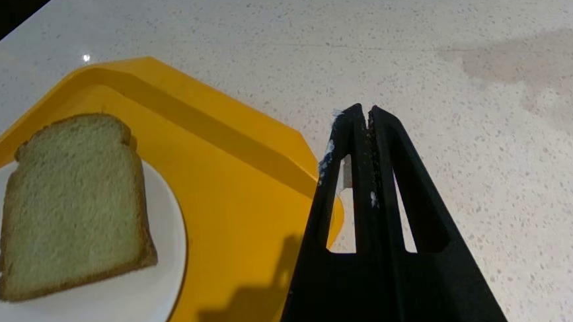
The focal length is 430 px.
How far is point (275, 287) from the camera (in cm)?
32.6
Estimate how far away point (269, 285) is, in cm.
32.6
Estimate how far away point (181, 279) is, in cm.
31.8
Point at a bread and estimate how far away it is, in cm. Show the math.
Position in the image: (71, 203)
Opposite edges: (2, 215), (144, 192)
Apparent size = √((144 - 2)² + (215 - 192)²) = 144 px
Actual size ≈ 11.0 cm
Distance from the camera = focal length · actual size / apparent size = 430 · 11.0 / 144 = 32.8 cm
